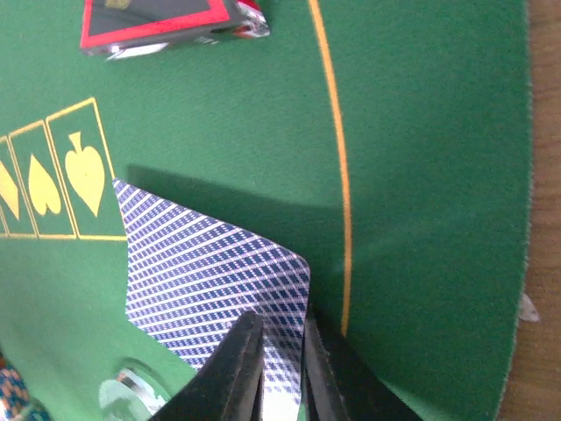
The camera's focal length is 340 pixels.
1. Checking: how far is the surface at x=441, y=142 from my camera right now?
Roughly 6.7 centimetres from the viewpoint.
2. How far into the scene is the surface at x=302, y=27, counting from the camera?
I'd say 7.7 centimetres.
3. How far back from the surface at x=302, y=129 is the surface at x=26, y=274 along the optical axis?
About 13.0 centimetres.
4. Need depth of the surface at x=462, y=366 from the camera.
About 7.6 centimetres.
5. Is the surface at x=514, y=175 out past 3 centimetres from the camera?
yep
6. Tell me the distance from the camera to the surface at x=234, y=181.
It's 9.9 centimetres away.
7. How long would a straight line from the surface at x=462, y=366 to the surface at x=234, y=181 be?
I'd say 7.3 centimetres.
